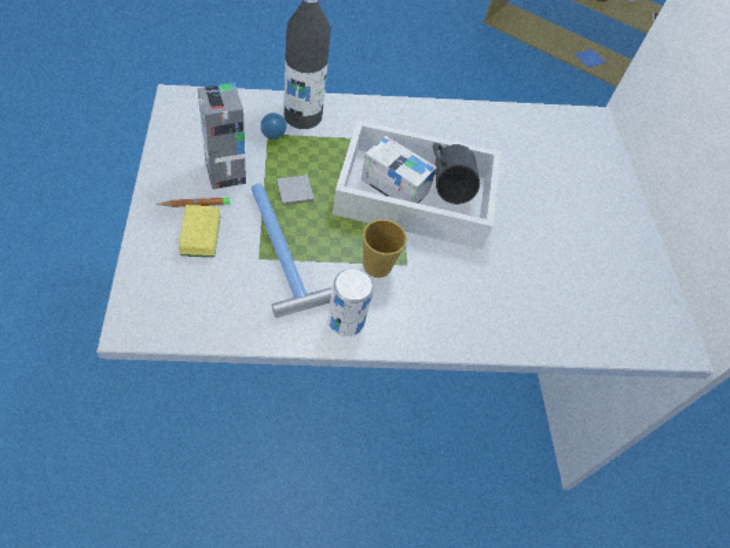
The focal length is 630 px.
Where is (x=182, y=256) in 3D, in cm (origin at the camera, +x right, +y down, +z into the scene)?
(-34.1, -3.4, 115.9)

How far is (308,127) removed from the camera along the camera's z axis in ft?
4.53

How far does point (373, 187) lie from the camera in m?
1.30

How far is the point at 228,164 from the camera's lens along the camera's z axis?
1210mm

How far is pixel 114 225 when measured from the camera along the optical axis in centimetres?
201.8

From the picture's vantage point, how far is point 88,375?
5.685ft

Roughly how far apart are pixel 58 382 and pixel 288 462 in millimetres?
674

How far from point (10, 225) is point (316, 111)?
1228mm

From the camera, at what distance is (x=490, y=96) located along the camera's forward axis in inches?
102.29

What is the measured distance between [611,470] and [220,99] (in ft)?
4.65

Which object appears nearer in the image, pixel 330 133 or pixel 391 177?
pixel 391 177

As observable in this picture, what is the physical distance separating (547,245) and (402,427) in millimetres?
735

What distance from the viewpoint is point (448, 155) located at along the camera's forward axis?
49.31 inches

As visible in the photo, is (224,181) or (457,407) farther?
(457,407)

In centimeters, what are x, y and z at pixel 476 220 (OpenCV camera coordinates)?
(20.5, -10.1, 119.8)

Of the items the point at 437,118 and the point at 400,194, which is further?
the point at 437,118

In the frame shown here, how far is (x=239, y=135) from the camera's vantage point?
1.16m

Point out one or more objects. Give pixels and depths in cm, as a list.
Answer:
- mug (457, 177): 133.2 cm
- tile (294, 190): 126.9 cm
- cup (382, 242): 119.0 cm
- box (397, 172): 123.0 cm
